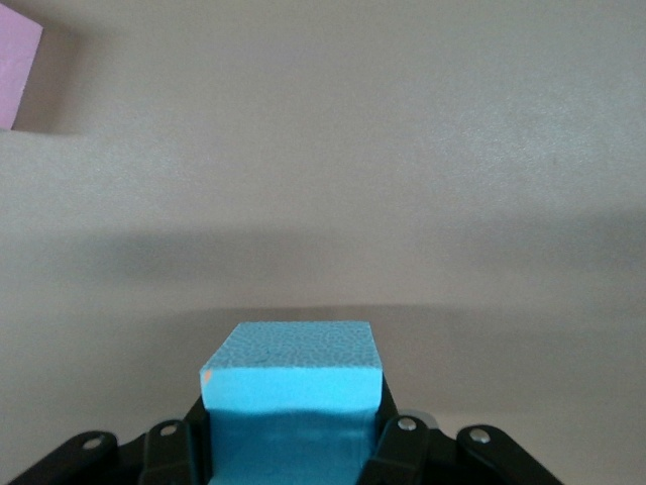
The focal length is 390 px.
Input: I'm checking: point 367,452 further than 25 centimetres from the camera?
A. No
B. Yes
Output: A
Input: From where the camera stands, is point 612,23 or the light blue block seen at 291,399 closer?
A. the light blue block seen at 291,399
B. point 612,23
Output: A
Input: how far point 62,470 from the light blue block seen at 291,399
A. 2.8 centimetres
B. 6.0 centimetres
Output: B
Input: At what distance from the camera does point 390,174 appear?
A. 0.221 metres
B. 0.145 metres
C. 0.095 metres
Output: A
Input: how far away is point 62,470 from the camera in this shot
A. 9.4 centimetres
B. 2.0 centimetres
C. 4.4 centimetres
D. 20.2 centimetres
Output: A
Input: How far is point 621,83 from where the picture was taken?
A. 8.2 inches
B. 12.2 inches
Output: A
